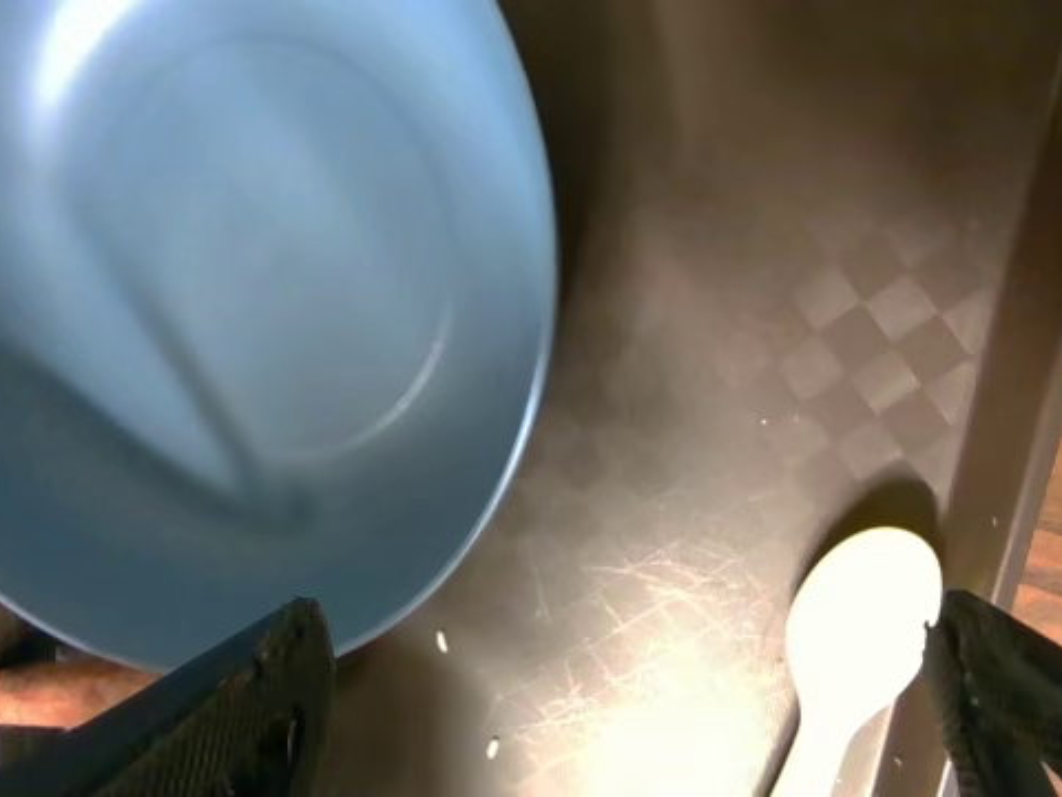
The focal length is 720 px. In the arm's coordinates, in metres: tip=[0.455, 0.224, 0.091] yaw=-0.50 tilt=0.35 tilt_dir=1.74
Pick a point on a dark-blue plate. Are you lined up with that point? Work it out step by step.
Dark-blue plate: at (206, 291)
Going straight down, the gripper lands at: (699, 474)
Offset right in the image ≈ -0.144 m
Offset up in the image ≈ 0.046 m
Image right, in the arm's axes = (cos(yaw), sin(yaw)) = (cos(-0.50), sin(-0.50)) = (0.878, -0.479)
Image up, in the arm's axes = (-sin(yaw), cos(yaw)) = (0.479, 0.878)
Move = offset right × image right + offset up × image up = -0.144 × (0.878, -0.479) + 0.046 × (0.479, 0.878) = (-0.104, 0.109) m
Target = tip + move = (0.455, 0.224) + (-0.104, 0.109) = (0.351, 0.333) m
Length of the move = √((-0.104)² + 0.109²) = 0.151 m
Lined up (within 0.02 m)? 0.151 ≥ 0.02, so no
